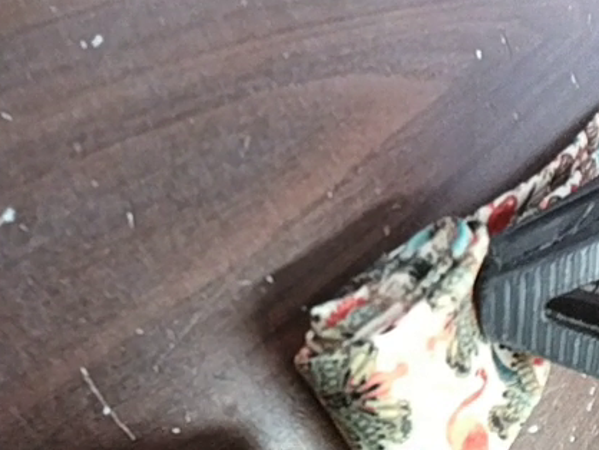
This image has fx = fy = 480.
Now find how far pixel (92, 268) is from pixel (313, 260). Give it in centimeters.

approximately 5.1 cm

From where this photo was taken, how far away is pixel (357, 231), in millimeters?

approximately 122 mm

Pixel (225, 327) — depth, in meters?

approximately 0.102 m

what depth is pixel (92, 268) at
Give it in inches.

approximately 3.7 in

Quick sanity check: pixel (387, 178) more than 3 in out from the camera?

yes

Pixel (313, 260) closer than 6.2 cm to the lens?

no

